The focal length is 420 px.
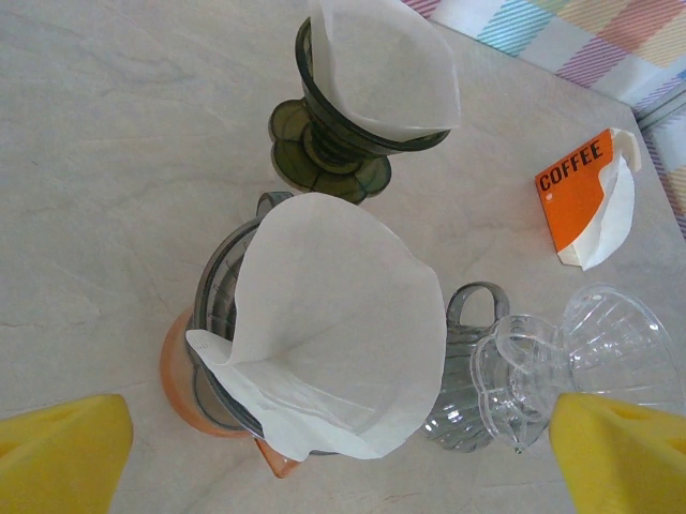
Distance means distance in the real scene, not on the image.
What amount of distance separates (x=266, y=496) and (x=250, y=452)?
0.102 feet

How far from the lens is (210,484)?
0.918ft

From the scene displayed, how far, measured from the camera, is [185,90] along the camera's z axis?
39.3 cm

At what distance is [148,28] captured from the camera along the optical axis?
40.2cm

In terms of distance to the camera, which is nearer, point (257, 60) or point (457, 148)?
point (257, 60)

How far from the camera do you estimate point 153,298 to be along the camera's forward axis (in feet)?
1.021

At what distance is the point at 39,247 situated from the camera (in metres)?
0.292

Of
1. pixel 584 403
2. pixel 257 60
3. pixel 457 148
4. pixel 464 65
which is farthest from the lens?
pixel 464 65

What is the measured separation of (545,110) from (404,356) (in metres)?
0.624

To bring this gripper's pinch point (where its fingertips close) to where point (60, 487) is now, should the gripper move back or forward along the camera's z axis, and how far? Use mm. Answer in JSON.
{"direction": "back", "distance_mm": 22}

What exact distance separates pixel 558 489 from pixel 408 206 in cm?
31.0

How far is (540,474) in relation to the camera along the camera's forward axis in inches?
15.41

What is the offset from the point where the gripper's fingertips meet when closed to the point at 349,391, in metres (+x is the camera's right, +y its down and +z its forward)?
(0.005, 0.026, 0.100)

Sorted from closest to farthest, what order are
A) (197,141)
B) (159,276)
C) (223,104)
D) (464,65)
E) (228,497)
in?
(228,497) → (159,276) → (197,141) → (223,104) → (464,65)

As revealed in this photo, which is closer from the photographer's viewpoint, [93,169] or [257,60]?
[93,169]

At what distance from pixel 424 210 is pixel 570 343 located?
246mm

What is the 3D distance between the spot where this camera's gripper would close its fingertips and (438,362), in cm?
9.3

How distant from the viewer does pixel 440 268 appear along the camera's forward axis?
43.9 cm

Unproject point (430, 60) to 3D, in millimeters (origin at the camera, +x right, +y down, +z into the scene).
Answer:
(57, -121, 255)

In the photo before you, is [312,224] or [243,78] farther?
[243,78]

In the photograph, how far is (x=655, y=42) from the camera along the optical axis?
0.680m

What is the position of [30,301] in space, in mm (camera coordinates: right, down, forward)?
(-204, 29, 278)

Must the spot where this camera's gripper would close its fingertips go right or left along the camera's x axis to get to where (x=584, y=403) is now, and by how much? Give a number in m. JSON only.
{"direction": "right", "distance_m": 0.048}

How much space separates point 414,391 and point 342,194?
0.519ft

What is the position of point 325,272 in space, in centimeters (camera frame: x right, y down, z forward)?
(-0.6, 0.7, 20.6)

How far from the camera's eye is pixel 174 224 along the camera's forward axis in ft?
1.113

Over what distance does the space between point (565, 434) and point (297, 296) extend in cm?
14.2
